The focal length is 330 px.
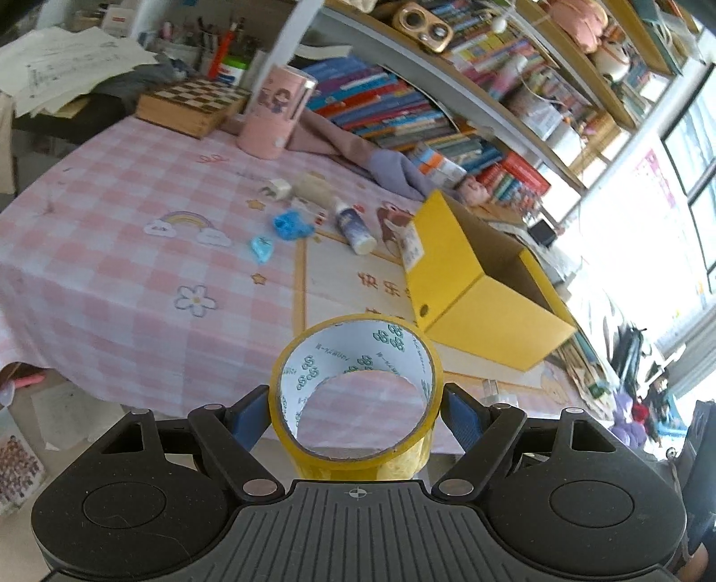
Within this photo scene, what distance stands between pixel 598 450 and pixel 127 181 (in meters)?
0.48

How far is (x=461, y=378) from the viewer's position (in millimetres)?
416

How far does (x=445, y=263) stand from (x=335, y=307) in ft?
0.52

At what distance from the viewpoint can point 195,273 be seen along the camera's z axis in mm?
302

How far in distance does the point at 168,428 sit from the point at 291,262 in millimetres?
322

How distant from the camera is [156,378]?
0.30m

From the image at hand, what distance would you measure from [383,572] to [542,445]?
0.224ft

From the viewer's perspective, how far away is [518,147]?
40.10 inches

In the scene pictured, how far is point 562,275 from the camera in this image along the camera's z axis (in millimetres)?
792

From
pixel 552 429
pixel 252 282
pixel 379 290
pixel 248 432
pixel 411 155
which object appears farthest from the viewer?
pixel 411 155

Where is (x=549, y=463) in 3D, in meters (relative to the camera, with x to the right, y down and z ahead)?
(0.044, 0.036, 0.063)

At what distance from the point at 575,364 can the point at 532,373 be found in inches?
8.62

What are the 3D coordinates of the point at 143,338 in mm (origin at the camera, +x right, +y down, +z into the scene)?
(-196, 26, 257)

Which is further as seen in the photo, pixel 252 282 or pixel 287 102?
pixel 287 102

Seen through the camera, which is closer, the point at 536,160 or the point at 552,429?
the point at 552,429

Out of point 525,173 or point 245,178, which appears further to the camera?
point 525,173

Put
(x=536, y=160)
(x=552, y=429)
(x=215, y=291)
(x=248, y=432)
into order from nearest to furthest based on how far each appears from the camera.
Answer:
(x=552, y=429) → (x=248, y=432) → (x=215, y=291) → (x=536, y=160)

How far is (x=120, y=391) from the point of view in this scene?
0.31m

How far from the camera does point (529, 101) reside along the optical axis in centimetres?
66.6

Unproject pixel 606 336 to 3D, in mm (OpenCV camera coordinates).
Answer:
(1346, 149, 1460)

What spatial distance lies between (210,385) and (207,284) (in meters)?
0.10

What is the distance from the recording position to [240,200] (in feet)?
1.38

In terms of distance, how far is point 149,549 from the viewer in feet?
0.12
